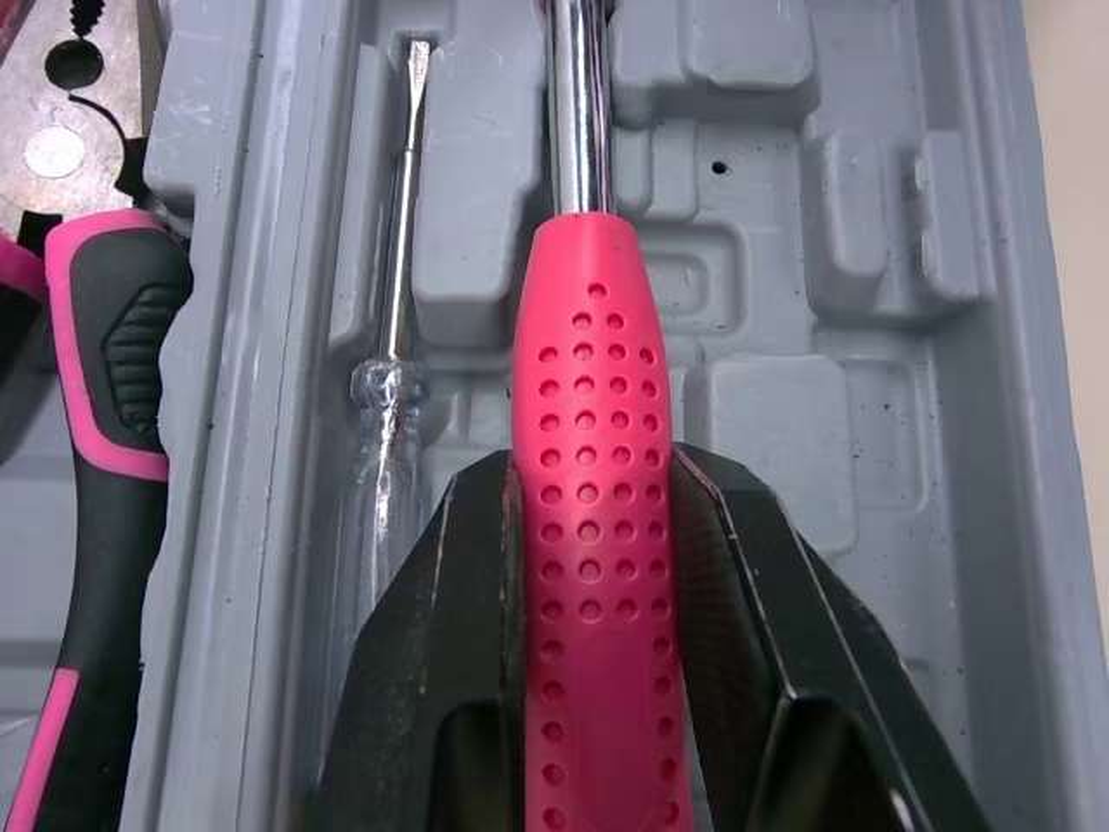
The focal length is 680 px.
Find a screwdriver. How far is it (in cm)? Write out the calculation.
Position in the image: (591, 390)
Edge pixels: (514, 418), (668, 413)
Apparent size = √((668 − 514)² + (418 − 413)²) = 154 px
Actual size ≈ 2.1 cm
Depth = focal length × actual size ÷ apparent size = 680 × 2.1 ÷ 154 = 9.3 cm
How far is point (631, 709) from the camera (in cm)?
8.2
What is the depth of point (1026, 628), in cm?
9.4
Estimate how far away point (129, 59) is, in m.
0.111
